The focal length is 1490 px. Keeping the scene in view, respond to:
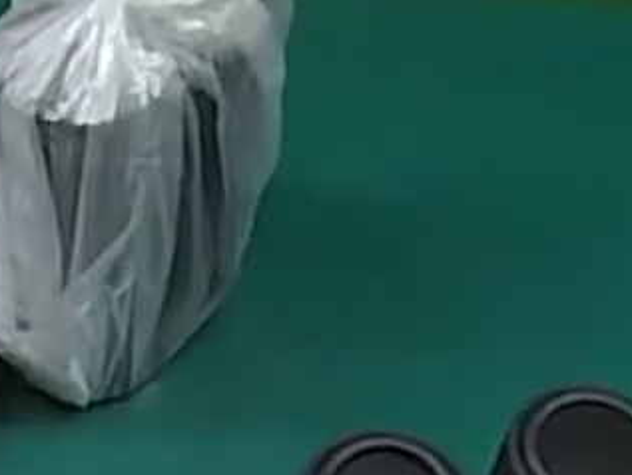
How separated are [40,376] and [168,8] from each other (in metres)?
0.106

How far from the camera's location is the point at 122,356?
38.1 cm

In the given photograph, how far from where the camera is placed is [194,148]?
0.348 m

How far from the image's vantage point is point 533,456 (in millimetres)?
343

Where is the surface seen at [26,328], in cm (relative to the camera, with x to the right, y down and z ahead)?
(-7.3, 2.3, 37.1)

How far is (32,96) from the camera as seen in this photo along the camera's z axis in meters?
0.324

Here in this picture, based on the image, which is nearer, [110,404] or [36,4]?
[36,4]

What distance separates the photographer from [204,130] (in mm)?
346

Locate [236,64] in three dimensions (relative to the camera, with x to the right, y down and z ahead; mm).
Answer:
(-18, -40, 344)

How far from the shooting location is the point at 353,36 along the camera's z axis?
0.622 meters

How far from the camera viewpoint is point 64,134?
1.065ft

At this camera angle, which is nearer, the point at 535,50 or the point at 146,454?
the point at 146,454

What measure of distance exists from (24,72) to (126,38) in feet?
0.079

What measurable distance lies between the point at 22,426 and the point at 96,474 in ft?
0.076

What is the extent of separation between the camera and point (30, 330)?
370mm

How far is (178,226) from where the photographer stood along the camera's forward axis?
0.356m

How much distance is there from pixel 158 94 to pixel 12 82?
33mm

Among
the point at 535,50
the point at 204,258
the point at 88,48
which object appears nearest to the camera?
the point at 88,48

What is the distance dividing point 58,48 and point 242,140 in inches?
2.14

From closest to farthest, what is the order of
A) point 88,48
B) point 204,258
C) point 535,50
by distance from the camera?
point 88,48 → point 204,258 → point 535,50

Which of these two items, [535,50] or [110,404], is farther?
[535,50]

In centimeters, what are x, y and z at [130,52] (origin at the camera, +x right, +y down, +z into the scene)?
(-4.1, -4.1, 32.7)
